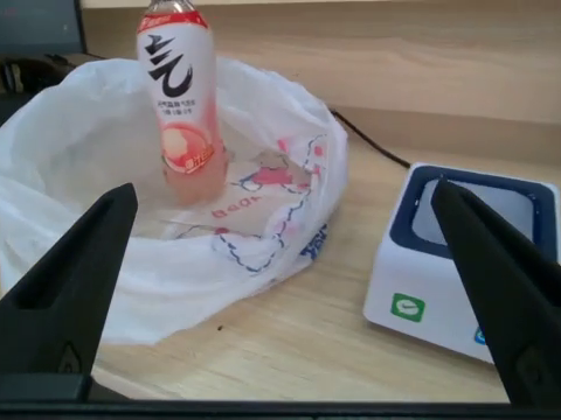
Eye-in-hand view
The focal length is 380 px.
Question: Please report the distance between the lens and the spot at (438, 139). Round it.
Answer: ~51 centimeters.

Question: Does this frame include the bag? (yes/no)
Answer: Yes.

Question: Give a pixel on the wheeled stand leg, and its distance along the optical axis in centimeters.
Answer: No wheeled stand leg visible.

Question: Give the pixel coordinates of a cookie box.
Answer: Not in this picture.

